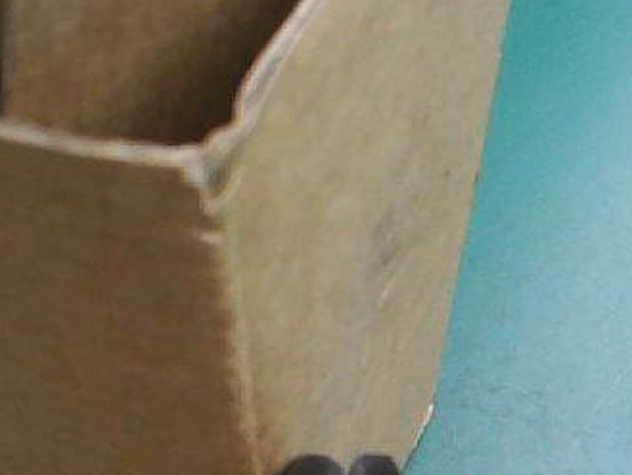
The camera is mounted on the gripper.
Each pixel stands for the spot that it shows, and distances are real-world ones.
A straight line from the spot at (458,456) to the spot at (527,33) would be seventeen centimetres long.
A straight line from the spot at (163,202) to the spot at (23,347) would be four centimetres long.
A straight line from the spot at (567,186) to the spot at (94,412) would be twenty-two centimetres long.
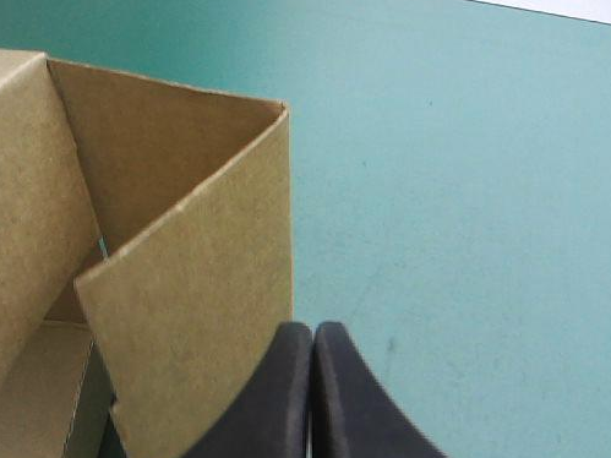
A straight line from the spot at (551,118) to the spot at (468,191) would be eleven centimetres long.
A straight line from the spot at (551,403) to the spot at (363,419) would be thirty-four centimetres long.
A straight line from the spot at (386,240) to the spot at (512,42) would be twenty-five centimetres long.
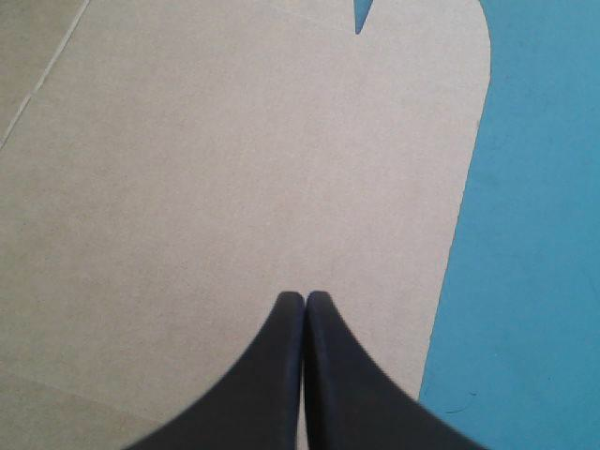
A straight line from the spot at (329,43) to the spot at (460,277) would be eighteen centimetres long.
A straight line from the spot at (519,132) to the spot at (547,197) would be five centimetres long.
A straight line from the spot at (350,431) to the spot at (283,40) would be thirty centimetres long.
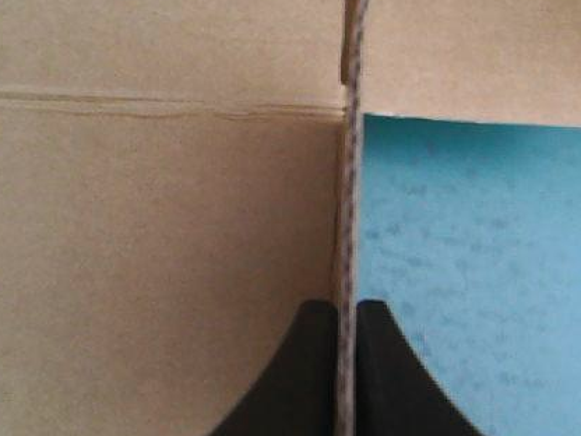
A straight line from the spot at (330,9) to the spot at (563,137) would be nine centimetres long.
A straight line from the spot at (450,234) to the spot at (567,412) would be seven centimetres long.
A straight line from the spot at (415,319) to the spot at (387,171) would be five centimetres long.
